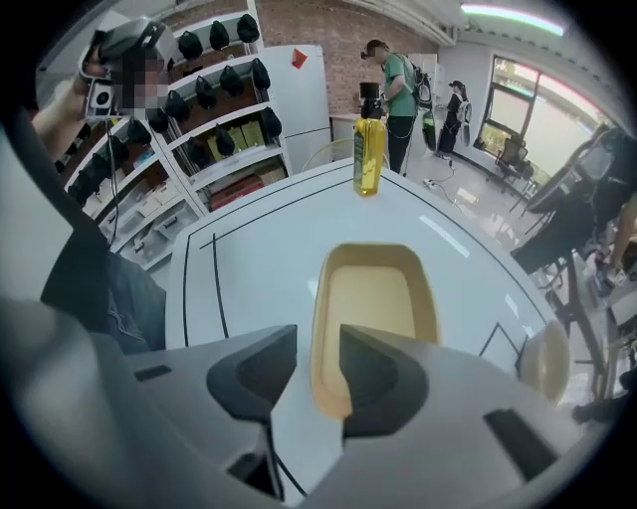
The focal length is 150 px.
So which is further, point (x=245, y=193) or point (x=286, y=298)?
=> Point (x=245, y=193)
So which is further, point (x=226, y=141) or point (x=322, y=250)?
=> Point (x=226, y=141)
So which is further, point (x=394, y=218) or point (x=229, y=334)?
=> Point (x=394, y=218)
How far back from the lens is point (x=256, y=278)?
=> 0.217 meters
